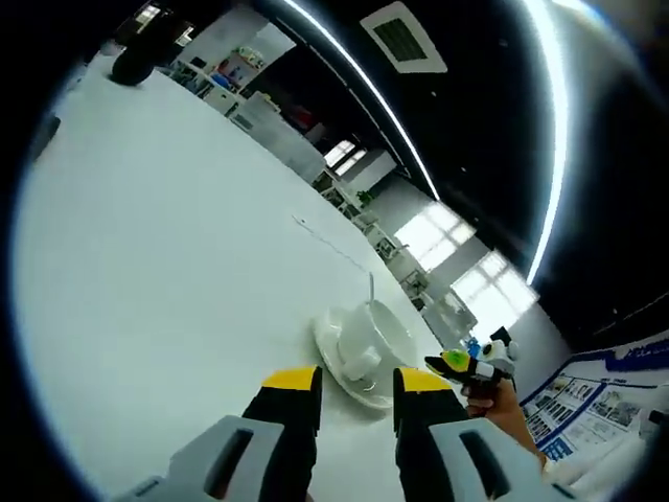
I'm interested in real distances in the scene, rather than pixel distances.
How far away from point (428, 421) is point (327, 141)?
599.5cm

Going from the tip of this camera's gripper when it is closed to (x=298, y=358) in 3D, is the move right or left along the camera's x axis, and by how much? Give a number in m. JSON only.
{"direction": "left", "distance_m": 0.047}

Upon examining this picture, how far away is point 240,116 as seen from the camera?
6.458 feet

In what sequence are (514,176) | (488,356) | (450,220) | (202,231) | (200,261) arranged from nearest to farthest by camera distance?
(200,261) → (202,231) → (488,356) → (514,176) → (450,220)

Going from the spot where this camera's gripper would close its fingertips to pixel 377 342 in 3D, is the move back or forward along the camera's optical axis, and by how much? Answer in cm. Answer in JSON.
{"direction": "forward", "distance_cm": 7.4}

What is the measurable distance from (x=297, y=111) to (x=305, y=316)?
5521 mm

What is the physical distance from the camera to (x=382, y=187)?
668.2 centimetres

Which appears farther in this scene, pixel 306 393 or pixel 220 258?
pixel 220 258

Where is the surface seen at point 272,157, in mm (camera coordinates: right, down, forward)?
(-320, -445, 766)

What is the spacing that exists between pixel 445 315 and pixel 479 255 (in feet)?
10.81

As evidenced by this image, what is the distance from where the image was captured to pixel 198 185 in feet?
0.75

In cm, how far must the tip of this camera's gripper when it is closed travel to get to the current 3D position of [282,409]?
6.1

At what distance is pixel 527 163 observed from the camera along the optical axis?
5.510 feet

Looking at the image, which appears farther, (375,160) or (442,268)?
(375,160)

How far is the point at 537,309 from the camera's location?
330.6cm

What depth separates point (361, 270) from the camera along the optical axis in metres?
0.62

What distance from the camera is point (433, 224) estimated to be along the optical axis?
211.02 inches

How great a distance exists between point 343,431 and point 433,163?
15.392ft

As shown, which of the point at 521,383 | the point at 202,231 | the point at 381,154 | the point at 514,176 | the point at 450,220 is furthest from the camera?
the point at 381,154

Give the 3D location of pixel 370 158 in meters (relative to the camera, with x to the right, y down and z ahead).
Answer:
(0.532, -3.152, 5.775)

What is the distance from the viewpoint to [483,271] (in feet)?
14.01

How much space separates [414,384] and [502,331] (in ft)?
13.98

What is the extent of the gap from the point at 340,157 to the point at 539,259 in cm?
546.2

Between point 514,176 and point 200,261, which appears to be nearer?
point 200,261

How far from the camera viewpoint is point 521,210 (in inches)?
97.66

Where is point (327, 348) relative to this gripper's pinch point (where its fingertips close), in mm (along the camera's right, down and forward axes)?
(-22, 29, 85)

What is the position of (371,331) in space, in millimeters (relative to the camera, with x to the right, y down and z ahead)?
(19, 59, 204)
